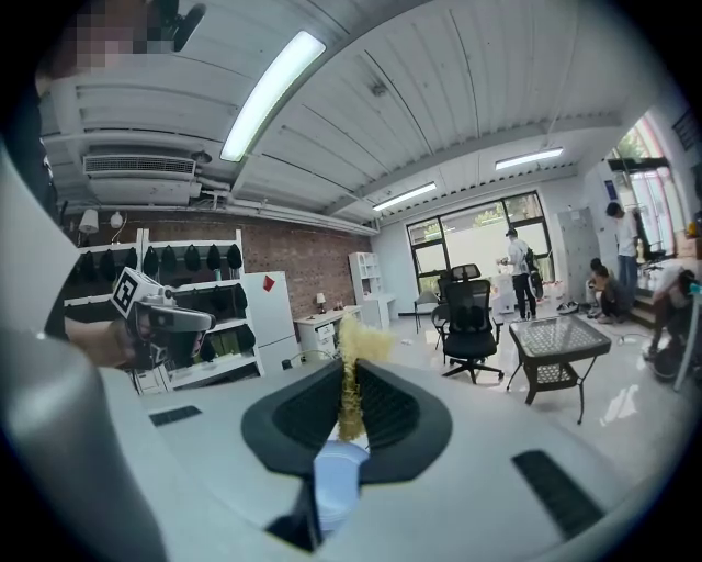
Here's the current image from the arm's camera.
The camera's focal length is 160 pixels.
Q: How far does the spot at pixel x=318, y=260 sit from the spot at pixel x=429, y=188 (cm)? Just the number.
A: 249
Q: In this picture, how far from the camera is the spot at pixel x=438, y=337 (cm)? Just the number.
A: 268
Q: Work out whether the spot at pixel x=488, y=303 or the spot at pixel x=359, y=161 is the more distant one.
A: spot at pixel x=359, y=161
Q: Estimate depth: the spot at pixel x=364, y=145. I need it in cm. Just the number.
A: 182
